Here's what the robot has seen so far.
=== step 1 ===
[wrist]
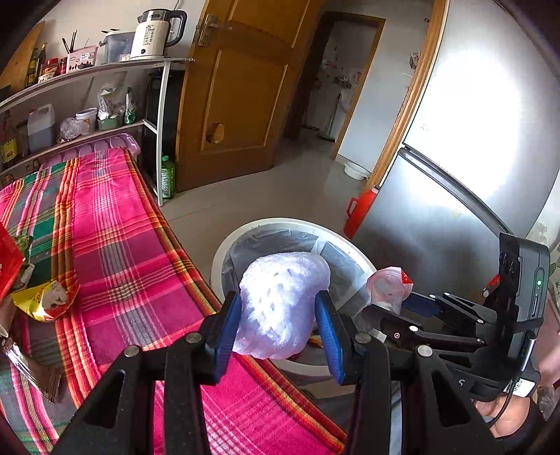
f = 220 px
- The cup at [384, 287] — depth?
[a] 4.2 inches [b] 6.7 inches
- b
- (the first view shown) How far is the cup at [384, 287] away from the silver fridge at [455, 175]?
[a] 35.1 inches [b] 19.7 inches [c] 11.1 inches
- b
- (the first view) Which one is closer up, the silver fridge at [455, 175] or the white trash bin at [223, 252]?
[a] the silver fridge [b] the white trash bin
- b
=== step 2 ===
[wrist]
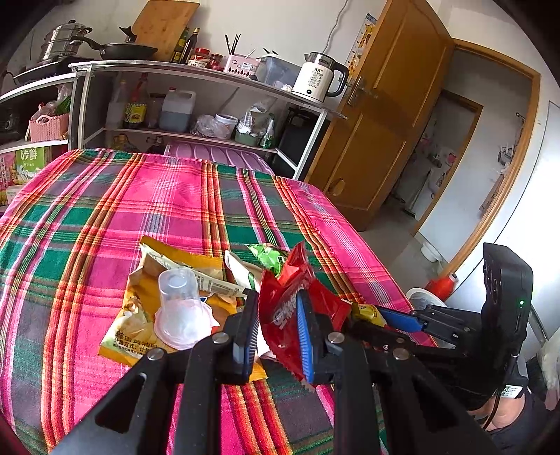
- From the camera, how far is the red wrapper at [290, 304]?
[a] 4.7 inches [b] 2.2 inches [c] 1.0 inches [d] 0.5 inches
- a
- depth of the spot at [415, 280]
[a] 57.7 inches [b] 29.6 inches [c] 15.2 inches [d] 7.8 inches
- a
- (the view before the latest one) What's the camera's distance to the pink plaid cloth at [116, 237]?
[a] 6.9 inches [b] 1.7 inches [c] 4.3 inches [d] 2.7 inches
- a
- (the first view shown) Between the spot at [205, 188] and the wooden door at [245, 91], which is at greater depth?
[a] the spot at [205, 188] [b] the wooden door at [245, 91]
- a
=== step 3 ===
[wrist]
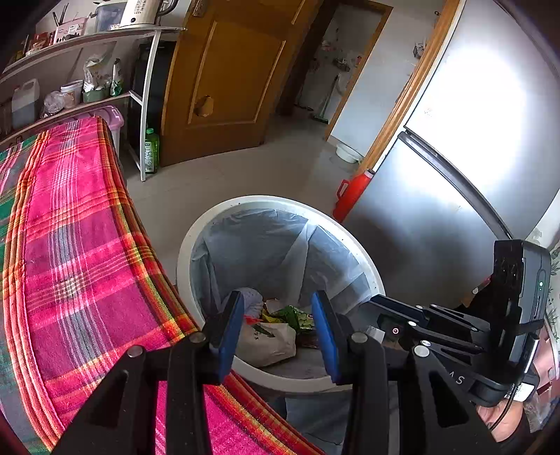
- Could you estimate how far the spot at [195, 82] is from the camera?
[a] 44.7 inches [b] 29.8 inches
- b
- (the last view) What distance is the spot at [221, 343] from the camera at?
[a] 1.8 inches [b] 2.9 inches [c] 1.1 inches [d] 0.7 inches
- b
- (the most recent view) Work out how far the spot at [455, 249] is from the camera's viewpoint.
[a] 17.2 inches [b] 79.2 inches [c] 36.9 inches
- a
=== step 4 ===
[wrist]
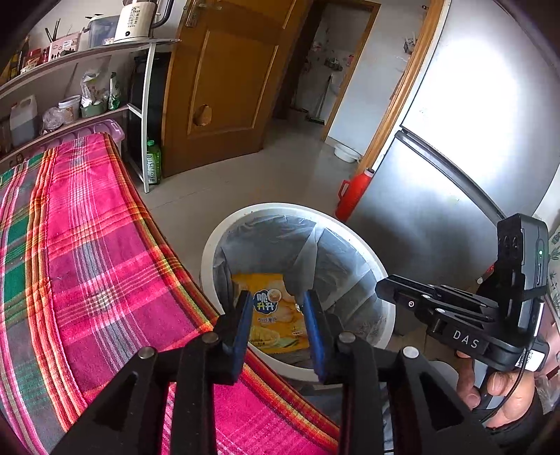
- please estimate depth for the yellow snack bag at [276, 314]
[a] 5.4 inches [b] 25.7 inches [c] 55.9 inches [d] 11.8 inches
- d
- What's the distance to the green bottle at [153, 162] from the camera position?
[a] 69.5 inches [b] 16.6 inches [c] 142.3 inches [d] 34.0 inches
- d
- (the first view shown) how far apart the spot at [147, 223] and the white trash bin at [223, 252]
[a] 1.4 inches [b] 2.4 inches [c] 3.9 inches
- c
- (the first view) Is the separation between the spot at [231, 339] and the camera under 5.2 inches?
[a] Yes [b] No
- a
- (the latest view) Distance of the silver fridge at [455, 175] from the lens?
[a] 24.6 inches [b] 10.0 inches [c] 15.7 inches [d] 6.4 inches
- c
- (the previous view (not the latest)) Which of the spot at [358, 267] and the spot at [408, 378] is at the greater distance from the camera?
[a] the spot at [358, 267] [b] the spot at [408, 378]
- a
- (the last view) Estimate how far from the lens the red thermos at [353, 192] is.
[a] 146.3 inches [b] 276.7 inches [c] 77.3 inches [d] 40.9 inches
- d
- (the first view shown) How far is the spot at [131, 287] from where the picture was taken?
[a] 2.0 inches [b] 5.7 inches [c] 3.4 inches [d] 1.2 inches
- b
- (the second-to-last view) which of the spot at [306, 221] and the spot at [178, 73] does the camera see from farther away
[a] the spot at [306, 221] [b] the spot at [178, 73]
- b
